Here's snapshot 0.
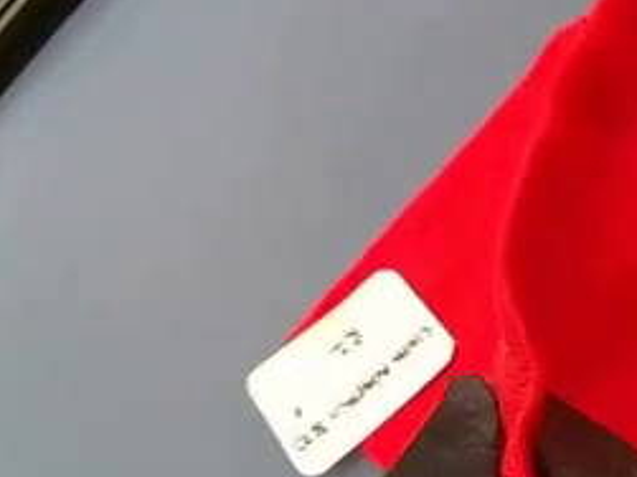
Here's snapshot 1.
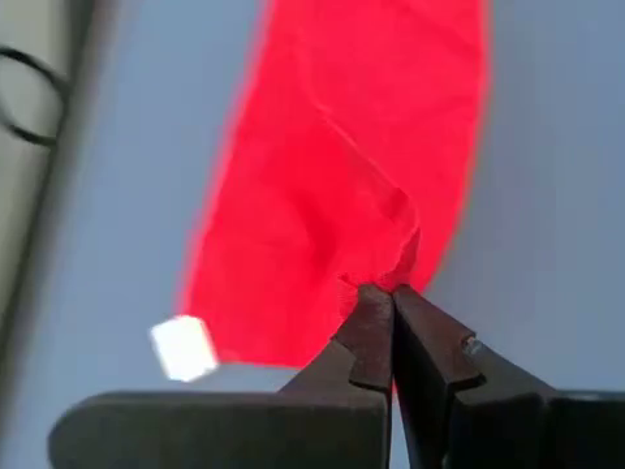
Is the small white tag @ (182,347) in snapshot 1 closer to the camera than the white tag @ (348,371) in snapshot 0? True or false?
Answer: false
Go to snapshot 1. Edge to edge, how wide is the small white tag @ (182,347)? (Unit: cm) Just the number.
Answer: 5.3
